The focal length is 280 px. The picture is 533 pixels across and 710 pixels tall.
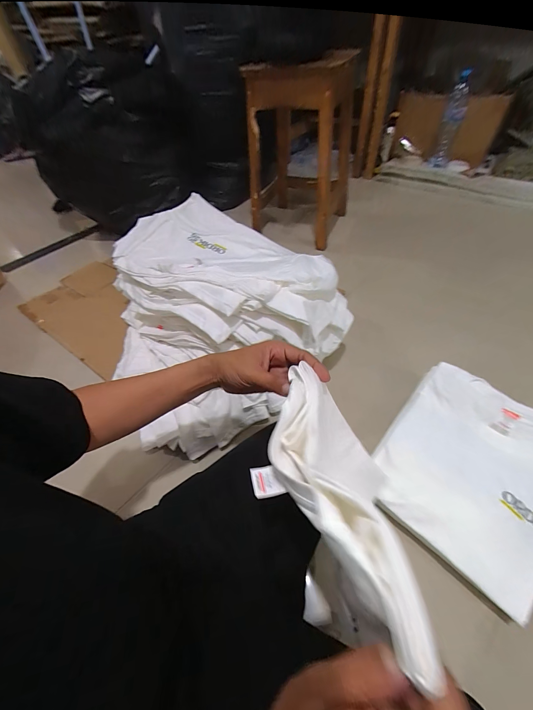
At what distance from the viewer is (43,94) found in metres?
0.75

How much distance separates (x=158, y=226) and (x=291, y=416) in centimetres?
74.2

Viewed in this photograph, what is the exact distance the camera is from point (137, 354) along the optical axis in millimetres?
746

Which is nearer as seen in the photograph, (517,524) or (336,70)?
(517,524)

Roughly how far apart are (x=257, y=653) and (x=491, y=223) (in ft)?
4.69

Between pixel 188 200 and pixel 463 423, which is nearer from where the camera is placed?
pixel 463 423

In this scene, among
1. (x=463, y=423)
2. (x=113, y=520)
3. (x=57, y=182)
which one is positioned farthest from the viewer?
(x=57, y=182)

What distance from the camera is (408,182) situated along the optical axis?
1.28 m

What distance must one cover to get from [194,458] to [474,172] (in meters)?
1.54

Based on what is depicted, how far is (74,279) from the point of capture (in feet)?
3.63

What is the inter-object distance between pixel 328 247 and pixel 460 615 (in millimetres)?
1036

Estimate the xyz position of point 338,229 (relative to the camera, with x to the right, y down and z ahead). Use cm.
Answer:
(28.5, -49.7, 112.8)

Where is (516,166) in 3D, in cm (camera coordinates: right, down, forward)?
(101.8, -77.1, 116.2)

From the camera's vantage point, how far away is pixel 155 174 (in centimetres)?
105.2

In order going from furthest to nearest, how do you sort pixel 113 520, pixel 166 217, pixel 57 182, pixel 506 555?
pixel 57 182
pixel 166 217
pixel 506 555
pixel 113 520

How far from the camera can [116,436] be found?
419 millimetres

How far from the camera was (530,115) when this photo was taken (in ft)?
3.83

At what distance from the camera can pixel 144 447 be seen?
2.139ft

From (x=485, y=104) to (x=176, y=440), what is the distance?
170.6cm

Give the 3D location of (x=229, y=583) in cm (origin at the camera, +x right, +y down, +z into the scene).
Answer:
(-4.6, 28.9, 36.0)

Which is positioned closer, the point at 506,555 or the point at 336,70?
the point at 506,555

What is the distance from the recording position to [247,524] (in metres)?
0.44

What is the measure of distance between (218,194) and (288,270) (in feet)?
3.19
